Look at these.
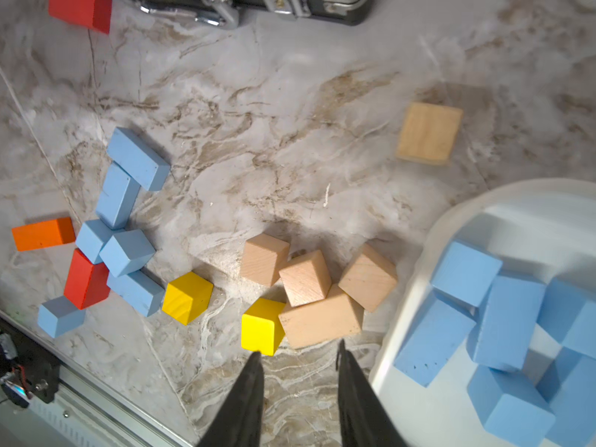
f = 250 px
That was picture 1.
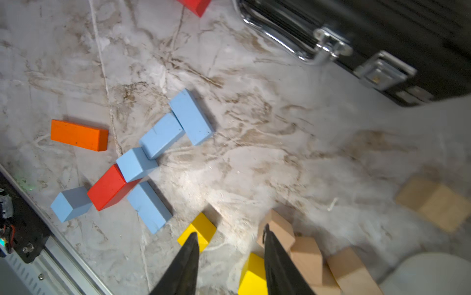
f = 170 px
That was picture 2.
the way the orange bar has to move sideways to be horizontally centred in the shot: right.
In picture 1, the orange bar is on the left.
